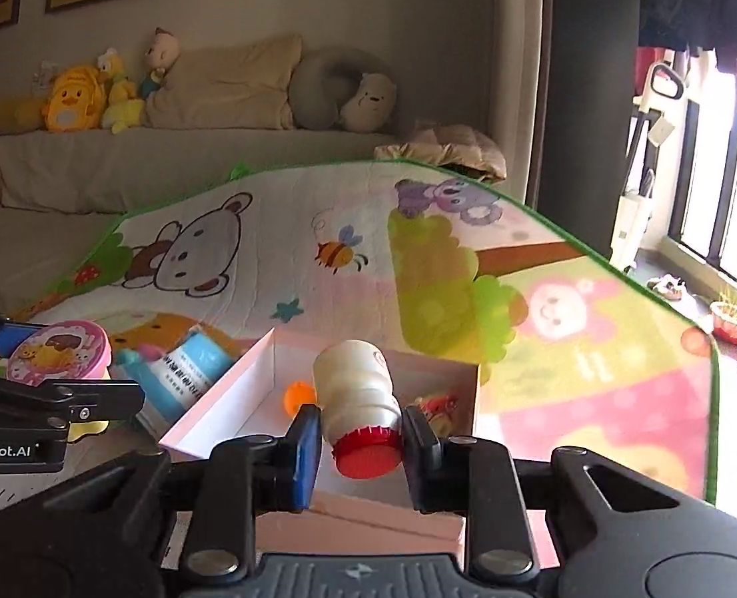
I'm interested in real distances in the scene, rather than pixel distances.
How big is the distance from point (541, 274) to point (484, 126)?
0.533 metres

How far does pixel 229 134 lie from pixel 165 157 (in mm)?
221

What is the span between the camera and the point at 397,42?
4.442ft

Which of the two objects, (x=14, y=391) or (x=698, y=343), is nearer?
(x=14, y=391)

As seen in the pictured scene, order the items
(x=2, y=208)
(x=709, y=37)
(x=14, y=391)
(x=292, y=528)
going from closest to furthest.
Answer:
(x=14, y=391) → (x=292, y=528) → (x=709, y=37) → (x=2, y=208)

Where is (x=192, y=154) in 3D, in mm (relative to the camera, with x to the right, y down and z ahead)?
(-509, -419, 1341)

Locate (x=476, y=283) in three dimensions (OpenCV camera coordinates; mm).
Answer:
(128, -18, 578)

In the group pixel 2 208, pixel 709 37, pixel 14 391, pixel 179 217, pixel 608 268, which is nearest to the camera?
pixel 14 391

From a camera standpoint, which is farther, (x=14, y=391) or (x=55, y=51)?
(x=55, y=51)

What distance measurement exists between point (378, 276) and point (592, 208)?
732mm

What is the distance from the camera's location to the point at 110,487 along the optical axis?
0.075m

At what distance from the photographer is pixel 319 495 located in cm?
26.4

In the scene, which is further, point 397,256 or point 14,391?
point 397,256

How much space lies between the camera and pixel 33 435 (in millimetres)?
121

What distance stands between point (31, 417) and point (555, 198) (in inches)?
42.75

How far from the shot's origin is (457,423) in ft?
1.329

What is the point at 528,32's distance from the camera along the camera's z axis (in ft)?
2.720

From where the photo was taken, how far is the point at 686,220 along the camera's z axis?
3.116m

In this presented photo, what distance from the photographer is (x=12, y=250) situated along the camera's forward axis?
3.453 ft

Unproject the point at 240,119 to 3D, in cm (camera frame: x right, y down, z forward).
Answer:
(-36.4, -51.2, 132.2)

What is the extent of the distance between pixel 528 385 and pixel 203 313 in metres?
0.440

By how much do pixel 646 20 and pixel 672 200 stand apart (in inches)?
94.00

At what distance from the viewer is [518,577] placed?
0.054 meters
